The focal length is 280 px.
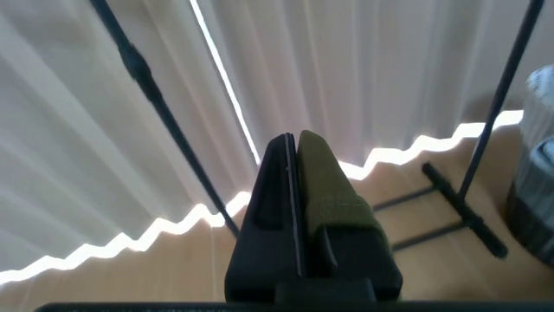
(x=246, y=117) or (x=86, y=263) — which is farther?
(x=86, y=263)

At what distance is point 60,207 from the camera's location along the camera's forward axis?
0.998 metres

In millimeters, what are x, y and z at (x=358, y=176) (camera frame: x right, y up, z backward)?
(345, -84, -1139)

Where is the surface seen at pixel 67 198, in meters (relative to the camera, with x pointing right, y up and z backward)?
(-0.715, -0.152, -0.977)

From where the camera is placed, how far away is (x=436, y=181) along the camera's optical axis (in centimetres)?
103.9

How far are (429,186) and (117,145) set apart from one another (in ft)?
3.581

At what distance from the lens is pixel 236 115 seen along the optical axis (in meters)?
0.867

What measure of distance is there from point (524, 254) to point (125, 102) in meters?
1.243

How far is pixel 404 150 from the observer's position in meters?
1.117

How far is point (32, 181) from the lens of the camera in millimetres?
903

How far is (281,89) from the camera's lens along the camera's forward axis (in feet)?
2.760

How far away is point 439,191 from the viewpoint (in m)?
1.030

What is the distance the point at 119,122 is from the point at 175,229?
53.2 cm

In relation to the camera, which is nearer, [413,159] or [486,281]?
[486,281]

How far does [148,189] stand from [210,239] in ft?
1.008

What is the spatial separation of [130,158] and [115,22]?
60.0cm

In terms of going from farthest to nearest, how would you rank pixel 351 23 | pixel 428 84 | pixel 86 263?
pixel 86 263 → pixel 428 84 → pixel 351 23

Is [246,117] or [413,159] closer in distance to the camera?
[246,117]

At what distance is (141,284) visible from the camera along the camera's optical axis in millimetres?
1042

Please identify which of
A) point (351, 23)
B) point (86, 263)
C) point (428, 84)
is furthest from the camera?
point (86, 263)

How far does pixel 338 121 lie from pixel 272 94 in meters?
0.267

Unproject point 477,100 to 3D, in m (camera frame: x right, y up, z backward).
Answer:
(0.759, 0.205, -1.037)

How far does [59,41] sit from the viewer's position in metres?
0.653
